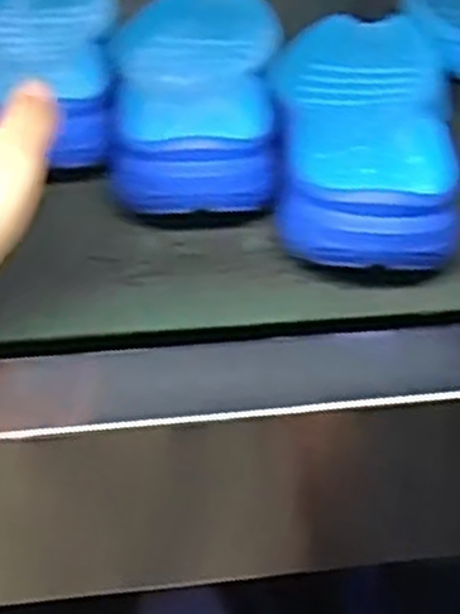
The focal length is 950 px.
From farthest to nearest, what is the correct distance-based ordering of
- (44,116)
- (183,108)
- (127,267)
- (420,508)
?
(420,508), (183,108), (127,267), (44,116)

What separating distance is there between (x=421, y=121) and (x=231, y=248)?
119mm

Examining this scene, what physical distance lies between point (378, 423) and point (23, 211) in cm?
47.3

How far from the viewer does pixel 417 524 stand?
719 mm

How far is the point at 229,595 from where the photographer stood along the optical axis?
0.754 meters

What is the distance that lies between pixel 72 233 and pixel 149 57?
0.164 meters

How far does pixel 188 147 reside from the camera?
42.9 cm

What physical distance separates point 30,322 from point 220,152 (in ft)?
0.370

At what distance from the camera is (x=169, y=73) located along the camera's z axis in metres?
0.533

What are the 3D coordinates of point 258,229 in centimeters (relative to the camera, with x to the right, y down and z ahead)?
(1.3, -3.5, 43.5)

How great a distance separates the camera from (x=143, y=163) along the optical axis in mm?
430

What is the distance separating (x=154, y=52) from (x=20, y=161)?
0.246 meters

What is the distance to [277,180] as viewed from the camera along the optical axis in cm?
42.4

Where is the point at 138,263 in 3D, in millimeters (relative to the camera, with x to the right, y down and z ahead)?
(-40, -19, 420)

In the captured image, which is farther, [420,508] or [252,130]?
[420,508]

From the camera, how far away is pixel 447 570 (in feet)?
2.447

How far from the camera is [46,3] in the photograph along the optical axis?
23.90 inches

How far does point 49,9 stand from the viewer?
0.601 m

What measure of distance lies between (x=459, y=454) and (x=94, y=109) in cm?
40.1

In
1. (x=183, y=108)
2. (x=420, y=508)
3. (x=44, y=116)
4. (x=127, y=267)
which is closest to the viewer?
(x=44, y=116)

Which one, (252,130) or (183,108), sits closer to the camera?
(252,130)

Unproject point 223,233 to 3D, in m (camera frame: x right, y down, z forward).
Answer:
(-0.003, -0.033, 0.432)
